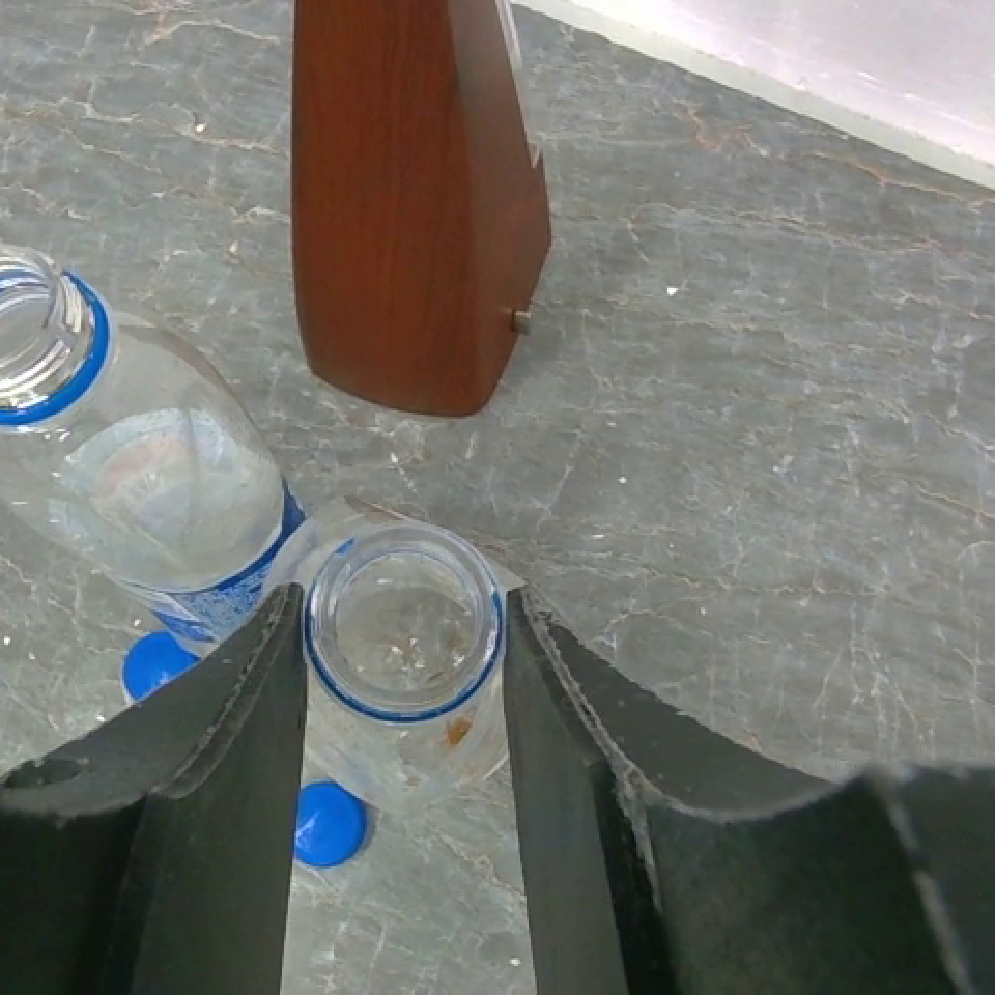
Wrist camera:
**Question:** If this photo were printed on clear film and viewed from the front, would the labelled bottle at pixel x=119, y=450 be on the right or left of the blue cap at pixel x=332, y=813?
[a] left [b] right
**Answer:** a

**Question:** If the labelled bottle at pixel x=119, y=450 were put where the blue cap at pixel x=332, y=813 is and the blue cap at pixel x=332, y=813 where the labelled bottle at pixel x=119, y=450 is, would the blue cap at pixel x=332, y=813 be moving away from the camera?
[a] yes [b] no
**Answer:** b

**Question:** Suppose the frame gets spun around a half turn. Would the blue cap at pixel x=332, y=813 then be to the left or right of the labelled bottle at pixel x=119, y=450?
[a] right [b] left
**Answer:** b

**Question:** If a flash went off at the camera, which object would its light reach last, the labelled bottle at pixel x=119, y=450 or the blue cap at pixel x=332, y=813?
[a] the labelled bottle [b] the blue cap
**Answer:** b

